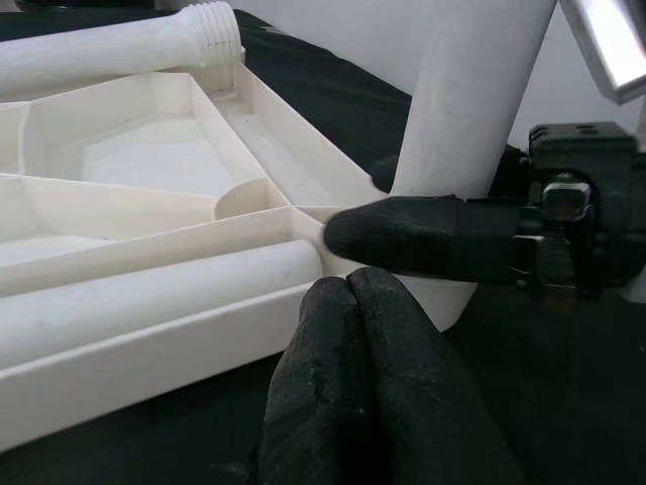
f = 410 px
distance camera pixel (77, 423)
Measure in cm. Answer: I'd estimate 14.5 cm.
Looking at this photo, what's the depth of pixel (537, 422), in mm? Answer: About 173 mm from the camera.
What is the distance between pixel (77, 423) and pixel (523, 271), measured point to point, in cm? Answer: 15.6 cm
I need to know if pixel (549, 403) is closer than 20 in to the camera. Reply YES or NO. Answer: YES.
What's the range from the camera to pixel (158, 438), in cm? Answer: Estimated at 15.5 cm.
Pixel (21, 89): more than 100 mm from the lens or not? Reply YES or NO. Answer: YES.
